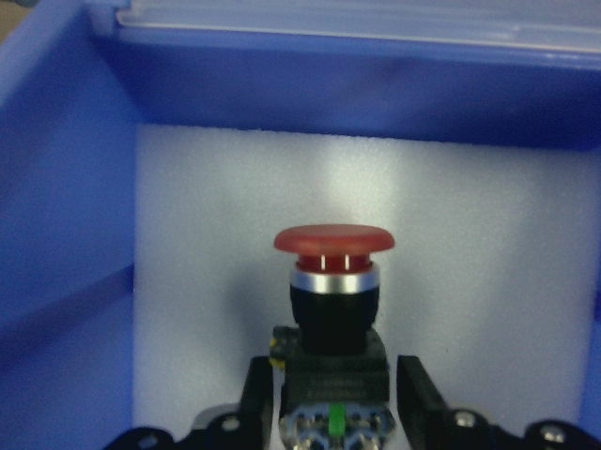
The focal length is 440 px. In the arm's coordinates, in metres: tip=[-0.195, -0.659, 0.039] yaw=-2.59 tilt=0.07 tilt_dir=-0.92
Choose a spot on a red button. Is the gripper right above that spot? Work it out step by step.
Red button: pixel (334, 247)
Spot straight below the gripper: (334, 381)
Error right in the image ≈ -0.001 m
Error up in the image ≈ 0.052 m
Image right, in the arm's axes = (cos(yaw), sin(yaw)) = (cos(-2.59), sin(-2.59)) = (-0.852, -0.524)
Image up, in the arm's axes = (-sin(yaw), cos(yaw)) = (0.524, -0.852)
Move = error right * image right + error up * image up = -0.001 * (-0.852, -0.524) + 0.052 * (0.524, -0.852) = (0.028, -0.044) m
Target = tip + move = (-0.195, -0.659) + (0.028, -0.044) = (-0.167, -0.703) m
Distance to move = sqrt(0.028^2 + (-0.044)^2) = 0.052 m
Lined up (within 0.02 m)? 0.052 >= 0.02, so no
